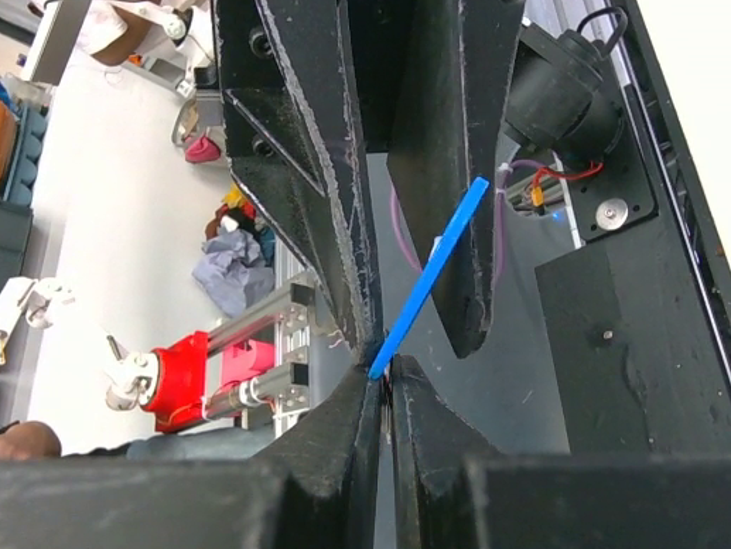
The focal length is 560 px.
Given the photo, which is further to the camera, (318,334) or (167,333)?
(167,333)

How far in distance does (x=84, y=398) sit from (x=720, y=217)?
2188 mm

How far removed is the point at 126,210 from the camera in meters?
2.575

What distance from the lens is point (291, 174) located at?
15.5 cm

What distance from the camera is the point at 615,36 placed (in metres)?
0.474

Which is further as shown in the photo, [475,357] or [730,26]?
[475,357]

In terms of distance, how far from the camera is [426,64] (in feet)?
0.440

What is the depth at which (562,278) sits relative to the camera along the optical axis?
506 mm

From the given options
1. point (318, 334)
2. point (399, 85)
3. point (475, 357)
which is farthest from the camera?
point (318, 334)

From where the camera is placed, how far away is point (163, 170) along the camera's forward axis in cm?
277.8

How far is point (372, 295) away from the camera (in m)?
0.121

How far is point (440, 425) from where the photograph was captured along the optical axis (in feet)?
0.300

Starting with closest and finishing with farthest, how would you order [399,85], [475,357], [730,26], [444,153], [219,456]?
[444,153]
[399,85]
[730,26]
[475,357]
[219,456]

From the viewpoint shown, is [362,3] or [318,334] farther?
[318,334]

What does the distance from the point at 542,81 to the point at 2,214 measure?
2303mm

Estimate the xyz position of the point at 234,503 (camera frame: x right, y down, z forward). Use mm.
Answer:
(-8, 13, 32)

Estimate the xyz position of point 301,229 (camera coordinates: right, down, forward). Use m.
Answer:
(-0.017, -0.012, 0.150)

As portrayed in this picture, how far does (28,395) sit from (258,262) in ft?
3.402

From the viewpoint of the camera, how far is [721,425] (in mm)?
379

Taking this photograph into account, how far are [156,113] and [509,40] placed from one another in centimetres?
304.5

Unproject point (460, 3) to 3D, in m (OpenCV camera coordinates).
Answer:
(0.020, -0.058, 0.119)

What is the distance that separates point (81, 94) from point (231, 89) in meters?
2.901

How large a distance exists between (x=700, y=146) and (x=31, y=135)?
2627mm
